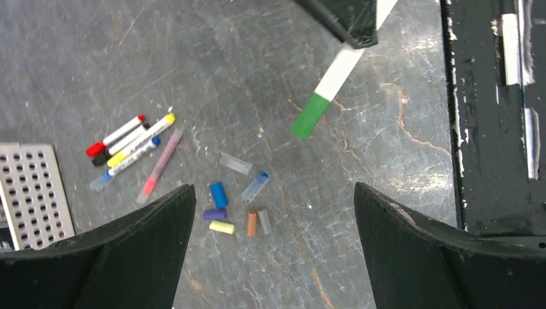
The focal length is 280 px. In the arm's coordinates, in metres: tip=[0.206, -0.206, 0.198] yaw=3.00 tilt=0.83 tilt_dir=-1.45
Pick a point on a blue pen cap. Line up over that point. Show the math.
Blue pen cap: at (217, 188)
Going straight down, the gripper lands at: (318, 157)
Offset right in the image ≈ -0.125 m
Offset up in the image ≈ -0.040 m
Image right, in the arm's axes = (cos(yaw), sin(yaw)) = (cos(3.00), sin(3.00)) = (-0.990, 0.141)
Image up, in the arm's axes = (-sin(yaw), cos(yaw)) = (-0.141, -0.990)
Move = offset right * image right + offset up * image up = -0.125 * (-0.990, 0.141) + (-0.040) * (-0.141, -0.990) = (0.129, 0.022) m
Target = tip + move = (0.206, -0.206) + (0.129, 0.022) = (0.335, -0.184) m
Length of the move = sqrt(0.129^2 + 0.022^2) = 0.131 m
Lined up already (within 0.02 m)? 0.131 >= 0.02, so no
